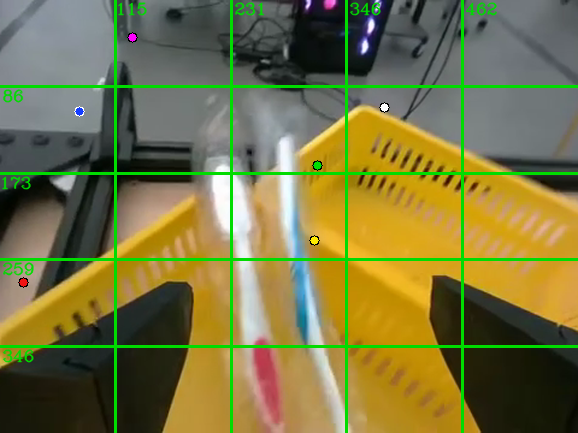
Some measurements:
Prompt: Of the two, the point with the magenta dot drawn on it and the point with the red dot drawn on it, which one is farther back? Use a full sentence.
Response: Given the point with the magenta dot drawn on it and the point with the red dot drawn on it, the farther one from the lens is the point with the magenta dot drawn on it.

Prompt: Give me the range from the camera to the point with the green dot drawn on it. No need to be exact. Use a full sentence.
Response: The point with the green dot drawn on it sits 0.2 m from the camera.

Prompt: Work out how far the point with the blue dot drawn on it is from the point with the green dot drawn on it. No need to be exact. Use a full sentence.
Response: The distance separating the point with the blue dot drawn on it and the point with the green dot drawn on it is roughly 1.9 m.

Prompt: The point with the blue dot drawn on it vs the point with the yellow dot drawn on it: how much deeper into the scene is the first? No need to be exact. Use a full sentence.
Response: From the camera, the point with the blue dot drawn on it is more distant than the point with the yellow dot drawn on it by 1.6 m.

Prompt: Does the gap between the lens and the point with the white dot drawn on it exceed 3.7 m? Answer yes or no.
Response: no

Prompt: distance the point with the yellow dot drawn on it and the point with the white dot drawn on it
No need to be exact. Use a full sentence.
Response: The 3D distance between the point with the yellow dot drawn on it and the point with the white dot drawn on it comes to 2.1 m.

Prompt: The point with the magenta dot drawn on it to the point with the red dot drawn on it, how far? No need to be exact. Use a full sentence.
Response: A string stretched from the point with the magenta dot drawn on it to the point with the red dot drawn on it would measure 2.5 m.

